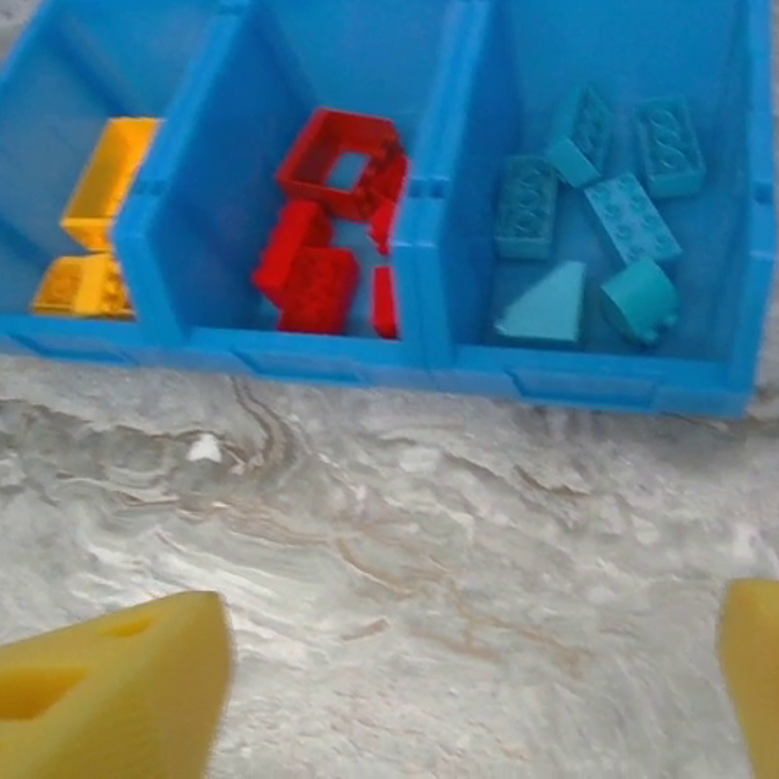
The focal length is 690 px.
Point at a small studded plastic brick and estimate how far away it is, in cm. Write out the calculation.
Position in the image: (632, 215)
Opposite edges: (609, 235), (654, 208)
Size in the image = sqrt((654 - 609)**2 + (235 - 208)**2) = 52 px
Actual size ~ 3.1 cm
Depth = focal length * actual size / size in the image = 690 * 3.1 / 52 = 41.1 cm
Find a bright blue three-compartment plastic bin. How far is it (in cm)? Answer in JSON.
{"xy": [607, 377], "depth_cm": 32.2}
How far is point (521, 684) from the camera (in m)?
0.320
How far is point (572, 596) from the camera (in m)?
0.333
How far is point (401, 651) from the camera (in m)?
0.337
